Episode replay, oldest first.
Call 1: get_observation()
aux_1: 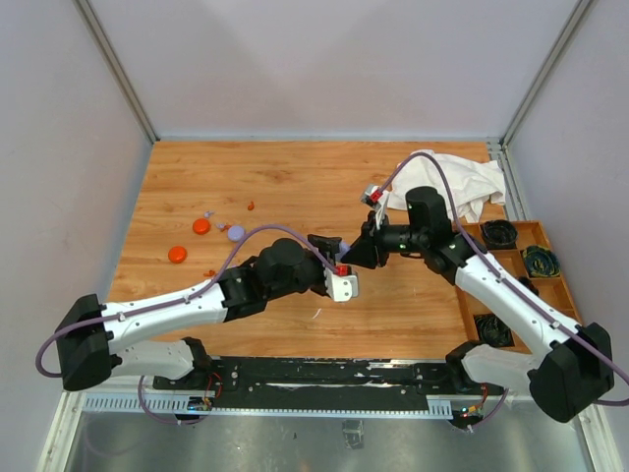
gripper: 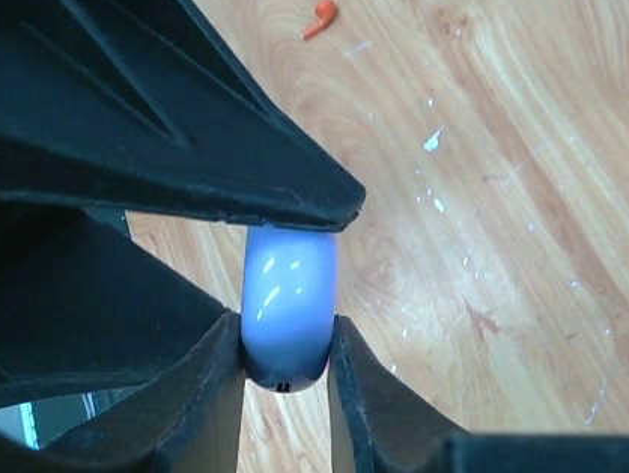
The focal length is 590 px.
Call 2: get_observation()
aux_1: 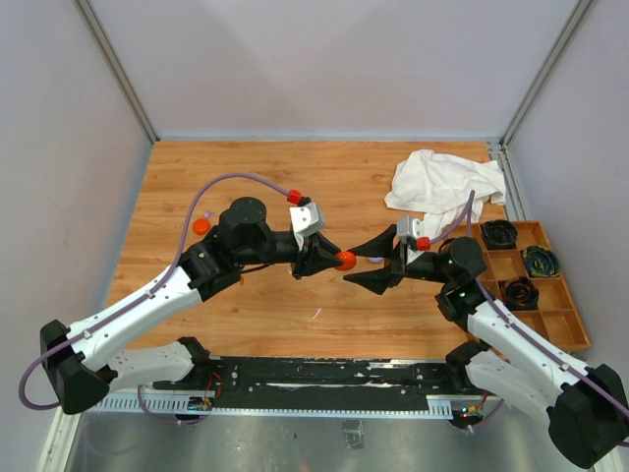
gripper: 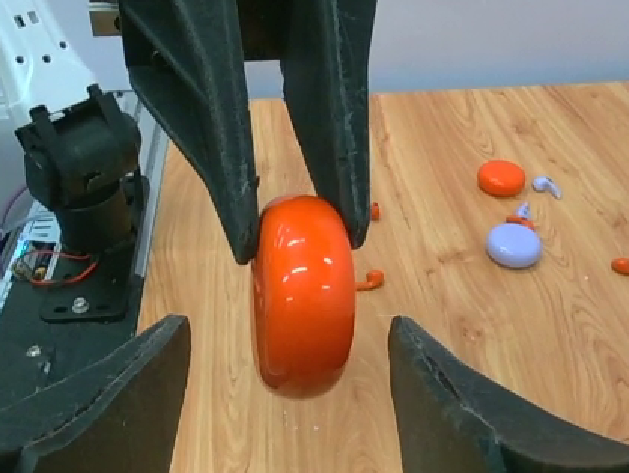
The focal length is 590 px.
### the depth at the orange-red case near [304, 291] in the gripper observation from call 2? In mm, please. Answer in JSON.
{"estimate_mm": 119}

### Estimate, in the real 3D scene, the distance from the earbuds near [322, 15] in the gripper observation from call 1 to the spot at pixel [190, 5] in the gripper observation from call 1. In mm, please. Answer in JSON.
{"estimate_mm": 320}

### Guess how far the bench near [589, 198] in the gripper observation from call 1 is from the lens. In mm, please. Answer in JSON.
{"estimate_mm": 321}

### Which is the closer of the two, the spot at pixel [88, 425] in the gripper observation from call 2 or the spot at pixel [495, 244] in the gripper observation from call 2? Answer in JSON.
{"estimate": "spot at pixel [88, 425] in the gripper observation from call 2"}

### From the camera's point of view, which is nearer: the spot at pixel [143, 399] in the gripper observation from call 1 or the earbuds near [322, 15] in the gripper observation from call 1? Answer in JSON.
{"estimate": "spot at pixel [143, 399] in the gripper observation from call 1"}

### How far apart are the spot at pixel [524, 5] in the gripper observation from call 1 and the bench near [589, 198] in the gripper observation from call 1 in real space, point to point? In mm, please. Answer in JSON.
{"estimate_mm": 134}

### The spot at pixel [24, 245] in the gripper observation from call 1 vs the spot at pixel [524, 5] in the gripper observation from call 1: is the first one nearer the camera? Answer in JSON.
{"estimate": true}

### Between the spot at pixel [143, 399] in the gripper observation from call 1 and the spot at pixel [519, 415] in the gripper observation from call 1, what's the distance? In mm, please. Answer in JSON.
{"estimate_mm": 260}

